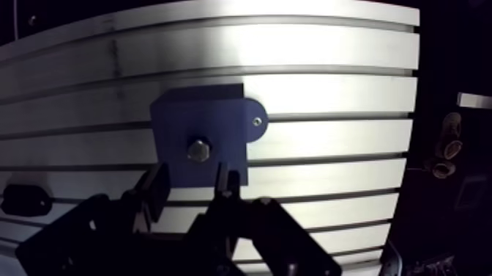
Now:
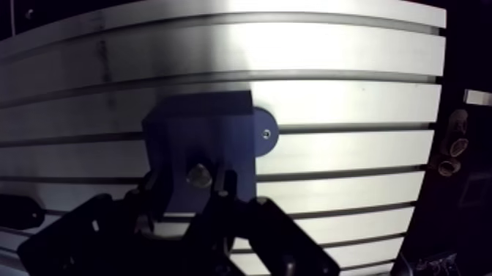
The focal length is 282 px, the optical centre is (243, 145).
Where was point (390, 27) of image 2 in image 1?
[367, 26]
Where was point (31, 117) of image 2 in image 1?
[43, 109]
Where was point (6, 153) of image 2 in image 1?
[18, 144]
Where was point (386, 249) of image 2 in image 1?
[373, 235]
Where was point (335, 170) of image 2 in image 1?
[321, 156]
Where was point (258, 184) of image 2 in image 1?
[249, 169]
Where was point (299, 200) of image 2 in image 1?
[287, 185]
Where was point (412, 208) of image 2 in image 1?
[396, 195]
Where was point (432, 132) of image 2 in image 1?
[411, 121]
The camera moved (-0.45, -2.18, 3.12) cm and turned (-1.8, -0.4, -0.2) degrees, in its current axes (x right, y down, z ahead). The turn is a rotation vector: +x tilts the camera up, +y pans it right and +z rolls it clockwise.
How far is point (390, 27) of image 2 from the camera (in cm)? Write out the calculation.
In image 1: (367, 26)
Lens distortion: too large to triangulate
Estimated depth ≈ 21.6 cm
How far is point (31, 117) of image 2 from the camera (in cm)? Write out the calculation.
In image 1: (43, 109)
Lens distortion: too large to triangulate
Estimated depth ≈ 24.6 cm
